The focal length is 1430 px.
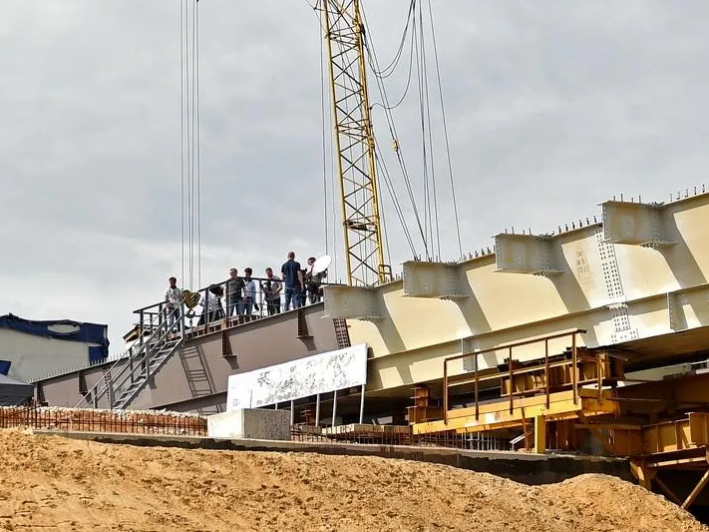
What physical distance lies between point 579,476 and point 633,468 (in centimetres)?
357

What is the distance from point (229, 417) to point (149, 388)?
15331 mm

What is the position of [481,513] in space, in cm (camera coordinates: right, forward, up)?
(201, 2302, -394)

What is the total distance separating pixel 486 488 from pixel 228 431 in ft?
15.1

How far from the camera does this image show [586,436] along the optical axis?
99.9ft

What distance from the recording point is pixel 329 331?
35.1m

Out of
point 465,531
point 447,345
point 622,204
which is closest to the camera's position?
point 465,531

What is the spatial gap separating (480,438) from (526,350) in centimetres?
257

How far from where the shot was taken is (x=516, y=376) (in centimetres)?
3062

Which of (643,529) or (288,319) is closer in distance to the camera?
(643,529)

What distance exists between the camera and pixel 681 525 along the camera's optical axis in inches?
964

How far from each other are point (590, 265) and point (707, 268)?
2.68 meters

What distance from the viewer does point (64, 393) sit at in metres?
45.0

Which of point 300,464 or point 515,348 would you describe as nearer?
point 300,464

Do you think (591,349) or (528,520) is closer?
(528,520)

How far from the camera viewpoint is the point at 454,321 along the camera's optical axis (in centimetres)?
3202

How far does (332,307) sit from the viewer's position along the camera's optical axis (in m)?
33.6

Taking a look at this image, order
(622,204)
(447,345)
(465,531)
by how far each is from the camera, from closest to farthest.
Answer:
1. (465,531)
2. (622,204)
3. (447,345)

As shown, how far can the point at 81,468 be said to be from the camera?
812 inches

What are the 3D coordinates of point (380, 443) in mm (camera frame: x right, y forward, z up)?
(517, 29250, -3615)

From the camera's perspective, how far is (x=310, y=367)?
34.7 m

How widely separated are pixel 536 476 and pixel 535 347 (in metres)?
3.35

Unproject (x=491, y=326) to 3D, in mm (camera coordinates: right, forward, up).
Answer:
(2938, 31207, -1317)
